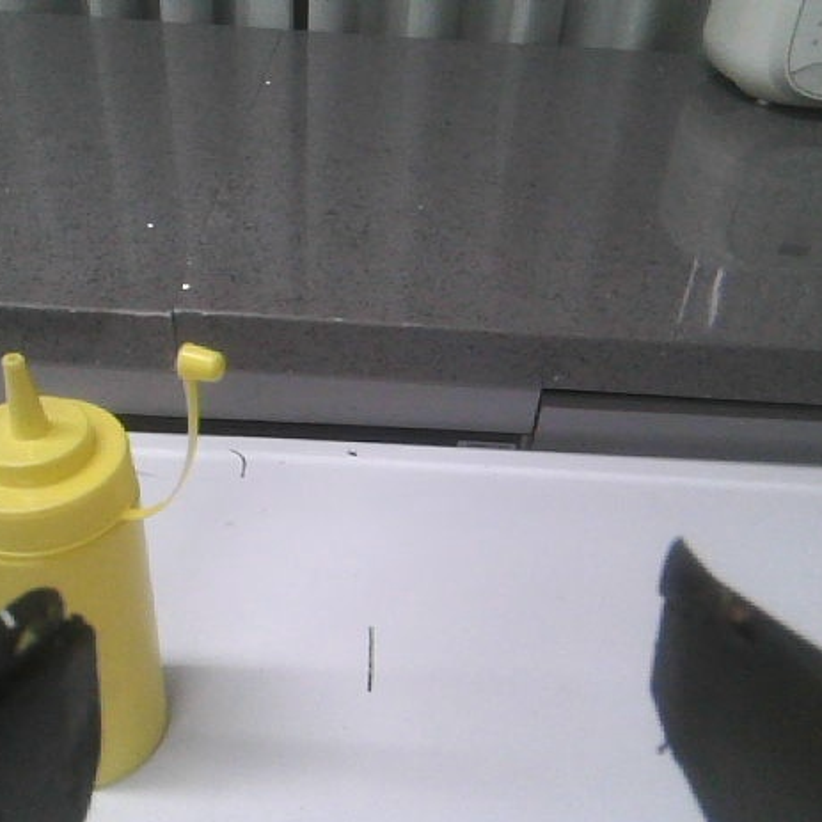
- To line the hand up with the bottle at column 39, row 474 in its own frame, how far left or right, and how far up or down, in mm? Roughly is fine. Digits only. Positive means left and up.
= [103, -47]
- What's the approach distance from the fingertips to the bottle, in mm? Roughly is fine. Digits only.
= 154
